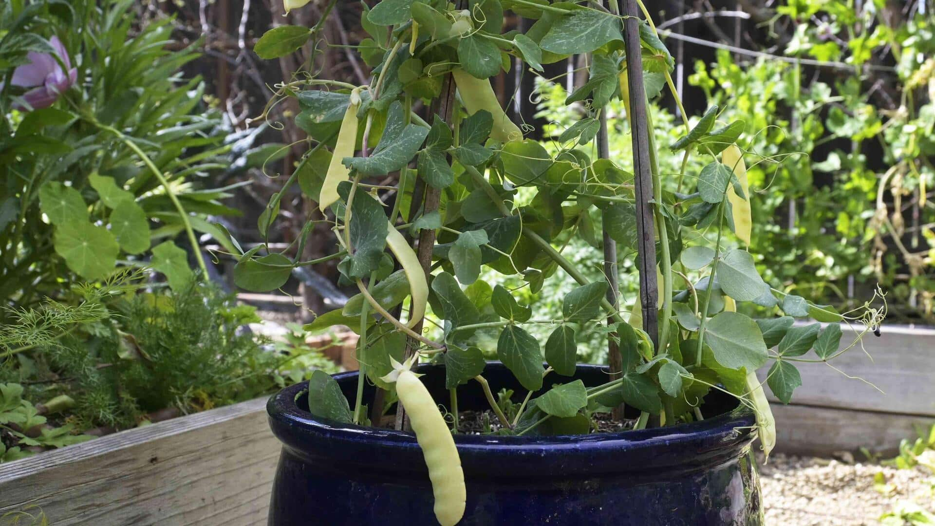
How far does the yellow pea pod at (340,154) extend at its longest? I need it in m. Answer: 0.081 m
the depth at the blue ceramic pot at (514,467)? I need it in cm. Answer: 56.6 cm
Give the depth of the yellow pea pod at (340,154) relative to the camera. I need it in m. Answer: 0.648 m
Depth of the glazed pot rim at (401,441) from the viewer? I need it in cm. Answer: 57.9 cm
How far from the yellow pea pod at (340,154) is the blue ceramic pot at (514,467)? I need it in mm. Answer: 225 mm
